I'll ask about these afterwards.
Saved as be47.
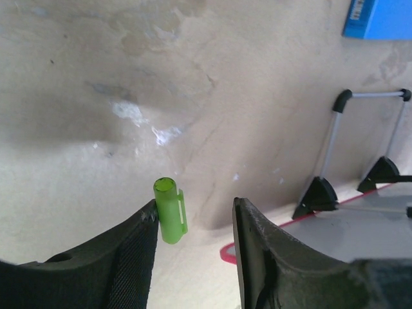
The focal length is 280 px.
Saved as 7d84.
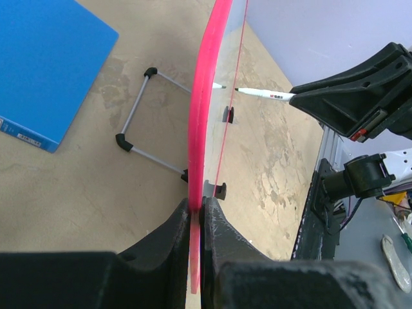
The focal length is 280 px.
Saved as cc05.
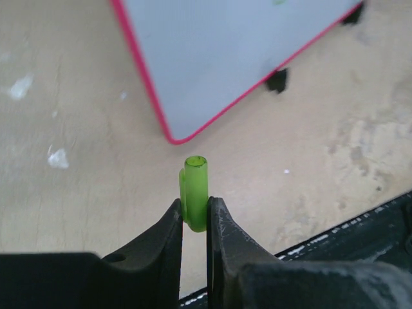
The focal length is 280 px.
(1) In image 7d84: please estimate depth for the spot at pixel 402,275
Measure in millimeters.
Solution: Approx. 763 millimeters.
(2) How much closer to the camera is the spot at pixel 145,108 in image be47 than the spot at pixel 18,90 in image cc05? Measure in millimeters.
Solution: 74 millimeters.
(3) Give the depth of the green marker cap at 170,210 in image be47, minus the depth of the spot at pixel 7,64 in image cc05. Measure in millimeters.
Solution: -108 millimeters.
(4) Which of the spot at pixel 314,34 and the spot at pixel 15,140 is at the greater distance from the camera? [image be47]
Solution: The spot at pixel 314,34.
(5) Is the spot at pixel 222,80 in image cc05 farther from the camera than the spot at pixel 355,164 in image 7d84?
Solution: Nope.
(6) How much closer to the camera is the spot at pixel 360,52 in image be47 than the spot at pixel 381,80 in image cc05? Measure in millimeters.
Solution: 129 millimeters.
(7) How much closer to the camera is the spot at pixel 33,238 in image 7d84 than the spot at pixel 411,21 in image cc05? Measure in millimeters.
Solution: 164 millimeters.
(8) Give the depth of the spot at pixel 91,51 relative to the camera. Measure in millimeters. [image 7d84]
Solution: Approx. 356 millimeters.
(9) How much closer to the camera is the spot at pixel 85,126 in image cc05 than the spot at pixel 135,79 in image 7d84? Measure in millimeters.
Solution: 141 millimeters.
